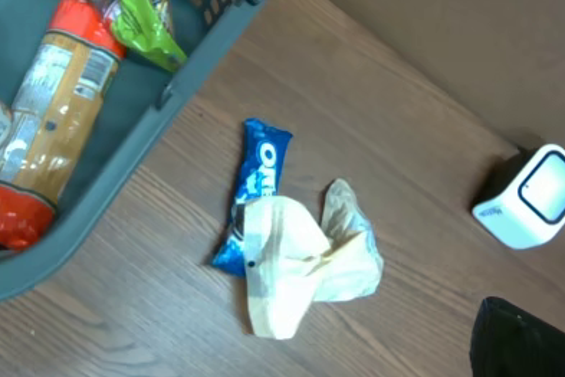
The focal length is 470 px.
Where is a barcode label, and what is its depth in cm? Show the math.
Pixel: (95, 74)
Edge pixels: (88, 87), (105, 53)
Size in pixels = √((105 - 88)² + (87 - 53)²) = 38 px
Actual size ≈ 4.3 cm
Distance from the camera = focal length × actual size / size in pixels = 470 × 4.3 / 38 = 53.2 cm
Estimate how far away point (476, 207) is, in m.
0.643
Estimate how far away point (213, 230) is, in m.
0.552
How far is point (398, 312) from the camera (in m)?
0.586
